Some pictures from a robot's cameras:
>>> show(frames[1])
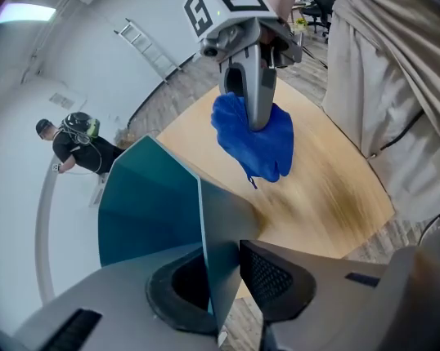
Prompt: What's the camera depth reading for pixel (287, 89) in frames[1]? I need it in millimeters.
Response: 386 millimetres

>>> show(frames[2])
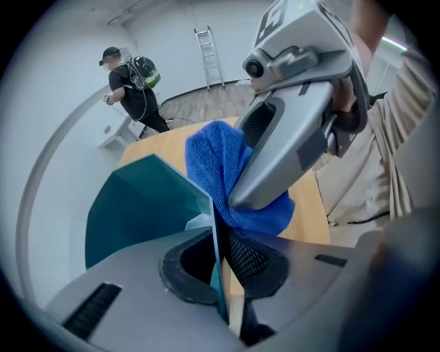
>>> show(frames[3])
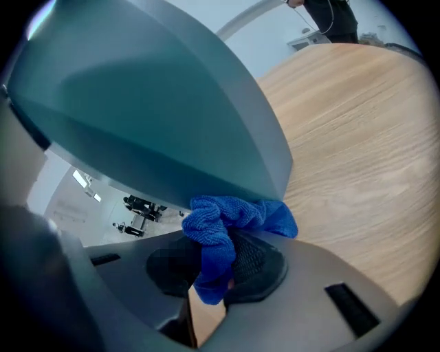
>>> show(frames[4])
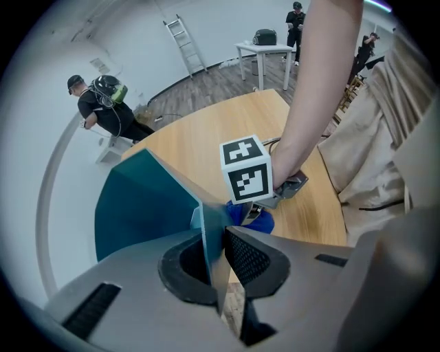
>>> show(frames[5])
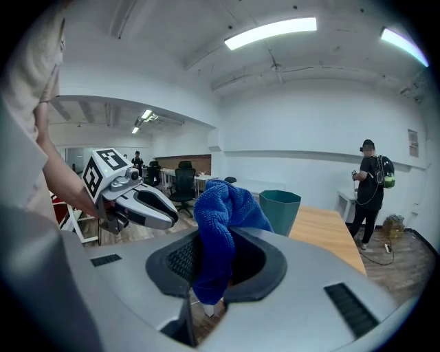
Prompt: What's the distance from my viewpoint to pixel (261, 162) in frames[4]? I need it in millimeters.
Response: 122 millimetres

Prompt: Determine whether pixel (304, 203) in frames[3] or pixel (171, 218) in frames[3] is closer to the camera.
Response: Pixel (304, 203) in frames[3]

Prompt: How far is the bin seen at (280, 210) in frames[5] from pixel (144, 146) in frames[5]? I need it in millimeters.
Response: 6998 millimetres

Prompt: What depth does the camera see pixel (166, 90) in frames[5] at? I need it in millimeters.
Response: 1538 millimetres

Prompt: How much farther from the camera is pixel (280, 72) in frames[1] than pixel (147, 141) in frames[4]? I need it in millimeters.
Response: 709 millimetres

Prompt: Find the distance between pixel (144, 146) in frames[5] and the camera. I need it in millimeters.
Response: 5314 millimetres

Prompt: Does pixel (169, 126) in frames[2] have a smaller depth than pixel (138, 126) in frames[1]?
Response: Yes

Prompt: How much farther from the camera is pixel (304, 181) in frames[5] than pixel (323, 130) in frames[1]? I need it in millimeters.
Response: 1586 millimetres

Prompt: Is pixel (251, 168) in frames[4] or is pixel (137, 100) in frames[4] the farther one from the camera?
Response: Pixel (137, 100) in frames[4]

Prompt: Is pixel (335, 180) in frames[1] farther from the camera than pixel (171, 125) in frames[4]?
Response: No

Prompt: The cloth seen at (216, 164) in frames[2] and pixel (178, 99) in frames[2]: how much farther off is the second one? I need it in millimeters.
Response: 2877 millimetres

